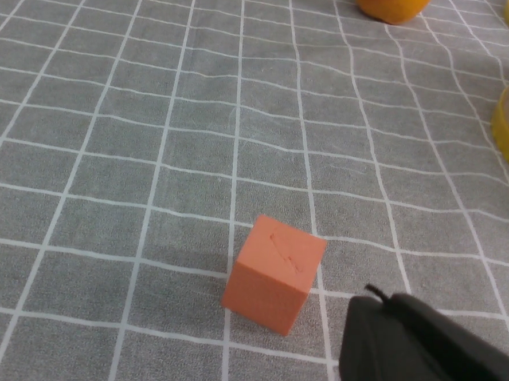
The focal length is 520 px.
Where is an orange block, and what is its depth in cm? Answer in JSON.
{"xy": [280, 256], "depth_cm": 22.4}
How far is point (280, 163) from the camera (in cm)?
33.9
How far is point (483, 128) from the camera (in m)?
0.413
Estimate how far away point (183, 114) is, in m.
0.360
